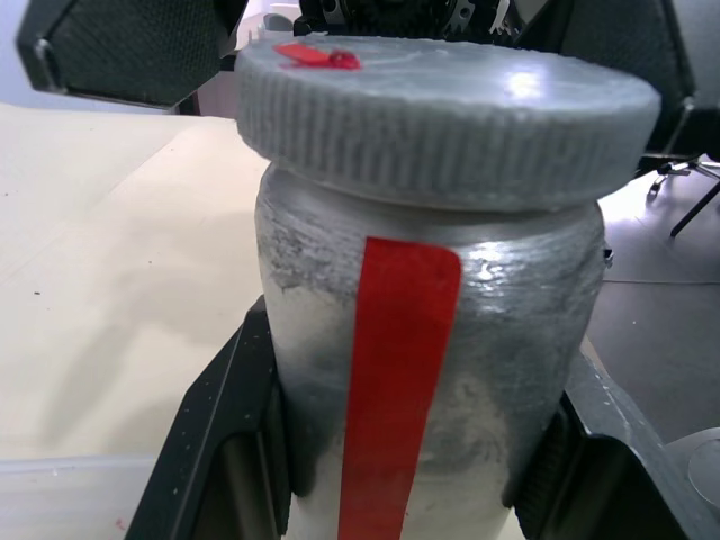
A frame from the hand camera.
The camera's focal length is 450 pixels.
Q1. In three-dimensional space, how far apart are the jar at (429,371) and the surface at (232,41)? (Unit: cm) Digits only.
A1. 7.5

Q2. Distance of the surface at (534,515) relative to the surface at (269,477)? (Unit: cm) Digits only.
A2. 4.1

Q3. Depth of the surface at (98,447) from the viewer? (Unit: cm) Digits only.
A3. 17.0

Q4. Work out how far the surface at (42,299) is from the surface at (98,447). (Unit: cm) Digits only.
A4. 11.5

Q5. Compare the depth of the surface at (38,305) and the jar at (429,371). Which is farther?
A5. surface at (38,305)

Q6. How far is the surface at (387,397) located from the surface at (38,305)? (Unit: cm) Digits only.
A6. 25.4

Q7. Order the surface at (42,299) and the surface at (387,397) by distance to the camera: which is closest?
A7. surface at (387,397)

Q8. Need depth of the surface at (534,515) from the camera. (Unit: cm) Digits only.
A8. 6.7

